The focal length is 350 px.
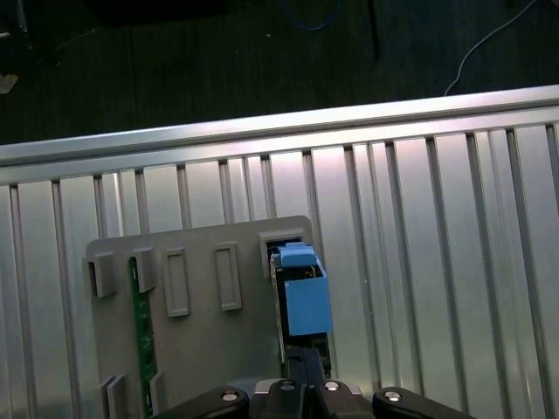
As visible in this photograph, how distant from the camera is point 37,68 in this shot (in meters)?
1.16

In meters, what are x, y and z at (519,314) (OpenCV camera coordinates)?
(0.228, 0.096, 0.325)

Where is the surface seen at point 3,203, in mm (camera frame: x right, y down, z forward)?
(-258, -9, 319)

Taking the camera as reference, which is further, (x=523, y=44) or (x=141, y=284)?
(x=523, y=44)

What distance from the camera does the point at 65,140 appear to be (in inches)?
12.64

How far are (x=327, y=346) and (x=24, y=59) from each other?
1.45 metres

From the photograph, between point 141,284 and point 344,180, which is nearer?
point 141,284

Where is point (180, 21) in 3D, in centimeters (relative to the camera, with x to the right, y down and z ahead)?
(-34.0, -65.7, 116.8)

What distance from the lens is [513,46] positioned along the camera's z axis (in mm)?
1213

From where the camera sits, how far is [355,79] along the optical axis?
1.18 metres

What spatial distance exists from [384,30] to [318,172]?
110.4 centimetres

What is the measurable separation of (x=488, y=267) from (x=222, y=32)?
1.15 metres

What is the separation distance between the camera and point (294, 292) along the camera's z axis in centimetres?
16.3

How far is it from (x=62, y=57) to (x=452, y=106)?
1301 millimetres

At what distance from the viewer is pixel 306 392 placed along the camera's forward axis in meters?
0.11

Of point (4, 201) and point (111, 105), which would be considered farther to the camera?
point (111, 105)

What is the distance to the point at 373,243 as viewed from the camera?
326 millimetres

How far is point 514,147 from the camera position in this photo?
0.34 metres

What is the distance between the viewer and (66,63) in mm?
1160

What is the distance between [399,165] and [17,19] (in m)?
1.30

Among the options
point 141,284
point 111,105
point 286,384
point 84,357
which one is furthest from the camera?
point 111,105

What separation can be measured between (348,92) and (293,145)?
3.117 ft

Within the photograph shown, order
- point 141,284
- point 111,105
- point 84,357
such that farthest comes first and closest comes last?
point 111,105 > point 84,357 > point 141,284
